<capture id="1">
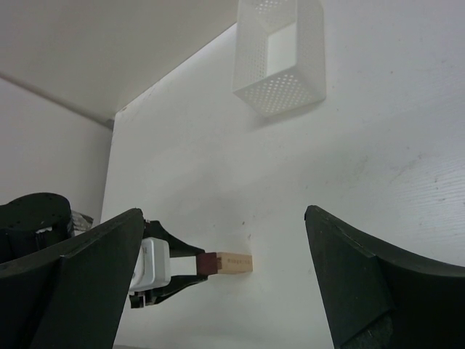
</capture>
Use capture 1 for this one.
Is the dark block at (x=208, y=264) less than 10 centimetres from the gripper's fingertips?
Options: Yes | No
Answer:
No
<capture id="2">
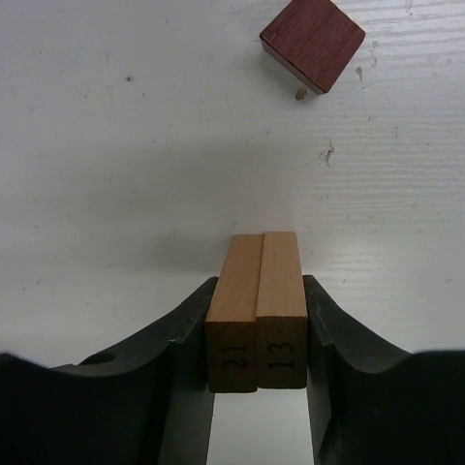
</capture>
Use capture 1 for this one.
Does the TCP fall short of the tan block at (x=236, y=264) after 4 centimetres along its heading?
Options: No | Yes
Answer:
Yes
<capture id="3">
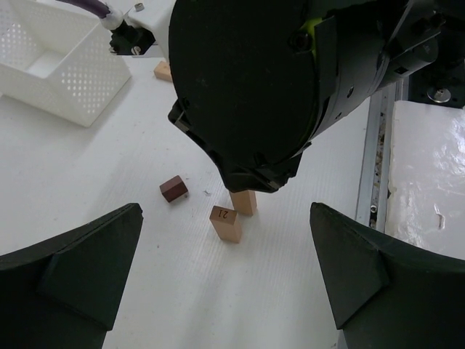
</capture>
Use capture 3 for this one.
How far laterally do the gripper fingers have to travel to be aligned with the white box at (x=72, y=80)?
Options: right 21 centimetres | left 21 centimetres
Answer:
left 21 centimetres
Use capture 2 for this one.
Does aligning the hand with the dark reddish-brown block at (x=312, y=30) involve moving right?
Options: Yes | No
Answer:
Yes
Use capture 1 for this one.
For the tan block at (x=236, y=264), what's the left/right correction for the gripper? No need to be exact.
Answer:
right 1 centimetre
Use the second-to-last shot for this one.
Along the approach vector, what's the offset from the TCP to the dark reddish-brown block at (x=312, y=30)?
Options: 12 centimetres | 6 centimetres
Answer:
6 centimetres
